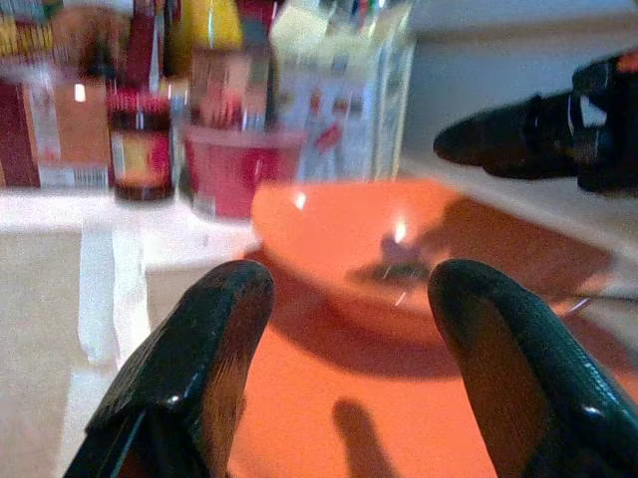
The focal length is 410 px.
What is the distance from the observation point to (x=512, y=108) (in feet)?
0.599

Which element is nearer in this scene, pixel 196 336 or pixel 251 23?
pixel 196 336

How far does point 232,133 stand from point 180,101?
0.077m

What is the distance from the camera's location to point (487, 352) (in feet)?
0.253

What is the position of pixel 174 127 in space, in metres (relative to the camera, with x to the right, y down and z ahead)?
(-0.144, -0.107, 0.392)

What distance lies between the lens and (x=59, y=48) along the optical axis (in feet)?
1.163

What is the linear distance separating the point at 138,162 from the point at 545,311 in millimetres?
387

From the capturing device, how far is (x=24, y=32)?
344 mm

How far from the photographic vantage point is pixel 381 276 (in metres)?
0.265

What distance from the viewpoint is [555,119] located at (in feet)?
0.548

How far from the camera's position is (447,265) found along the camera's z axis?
3.86 inches

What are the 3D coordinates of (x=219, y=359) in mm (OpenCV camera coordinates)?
(-17, 20, 65)

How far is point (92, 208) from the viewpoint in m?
0.372

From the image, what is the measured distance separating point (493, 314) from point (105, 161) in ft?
1.358

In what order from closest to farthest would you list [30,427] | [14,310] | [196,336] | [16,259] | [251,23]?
[196,336] → [30,427] → [14,310] → [16,259] → [251,23]

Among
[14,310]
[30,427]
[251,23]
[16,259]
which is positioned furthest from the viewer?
[251,23]

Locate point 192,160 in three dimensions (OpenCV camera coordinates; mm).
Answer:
(-122, -73, 380)

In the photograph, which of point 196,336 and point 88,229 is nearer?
point 196,336

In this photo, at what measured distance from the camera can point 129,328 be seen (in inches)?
8.92

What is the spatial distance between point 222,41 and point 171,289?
284mm

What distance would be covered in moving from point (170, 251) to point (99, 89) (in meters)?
0.182

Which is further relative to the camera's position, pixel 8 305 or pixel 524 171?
pixel 8 305

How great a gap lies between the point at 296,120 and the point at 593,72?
0.317 metres
